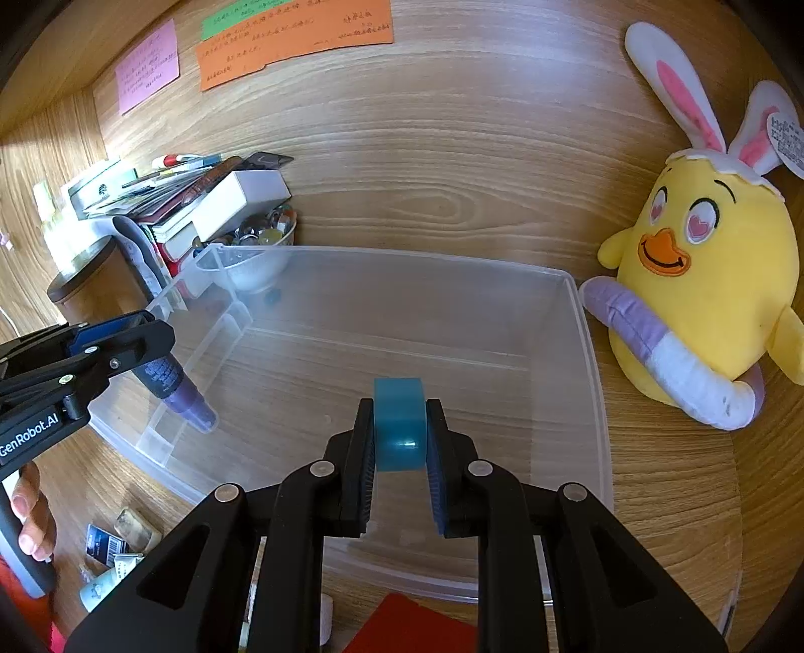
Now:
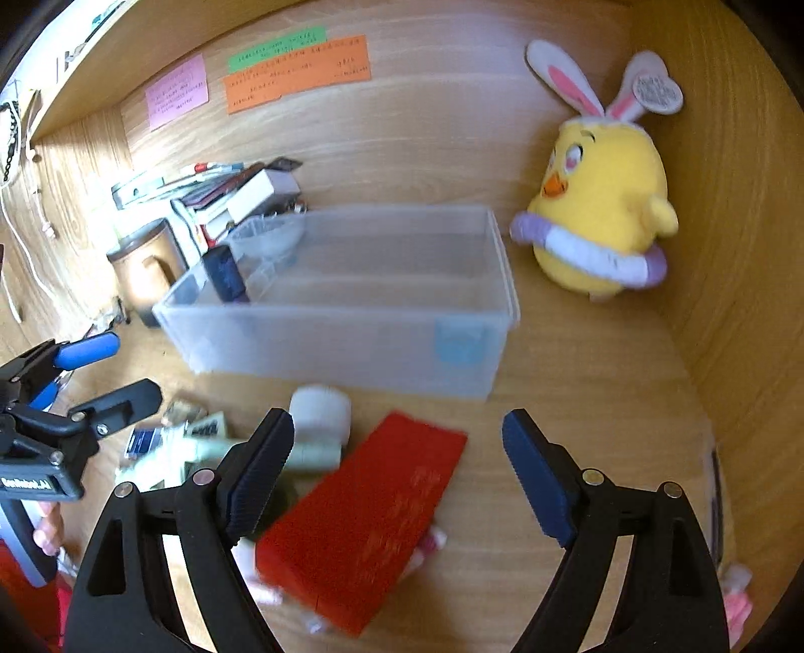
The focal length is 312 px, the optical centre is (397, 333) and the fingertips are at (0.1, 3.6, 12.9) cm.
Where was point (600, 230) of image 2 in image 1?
[719, 347]
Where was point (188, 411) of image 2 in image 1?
[140, 529]
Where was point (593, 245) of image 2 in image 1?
[710, 376]
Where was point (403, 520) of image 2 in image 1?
out of view
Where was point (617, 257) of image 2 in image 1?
[732, 399]
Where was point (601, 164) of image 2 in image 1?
[743, 245]
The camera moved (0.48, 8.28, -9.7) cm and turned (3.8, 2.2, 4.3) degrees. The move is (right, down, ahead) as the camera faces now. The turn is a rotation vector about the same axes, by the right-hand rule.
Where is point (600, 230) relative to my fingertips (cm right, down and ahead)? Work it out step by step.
Same point in image 1: (719, 347)
Lens distortion: too large to triangulate
Estimated depth: about 19.6 cm
Right of the camera: about 15.9 cm
Down from the camera: about -8.1 cm
Offset = (right, down, depth) - fingertips = (15.9, -8.1, 19.6) - (0.1, 3.6, 12.9) = (15.8, -11.7, 6.7) cm
Between the fingers? no
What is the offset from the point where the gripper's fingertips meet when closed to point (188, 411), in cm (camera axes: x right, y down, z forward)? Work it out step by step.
Same point in image 1: (140, 529)
Lens distortion: too large to triangulate
Estimated depth: about 19.6 cm
Right of the camera: about -16.1 cm
Down from the camera: about 6.0 cm
Offset = (right, down, depth) - fingertips = (-16.1, 6.0, 19.6) - (0.1, 3.6, 12.9) = (-16.2, 2.4, 6.7) cm
Between the fingers? no
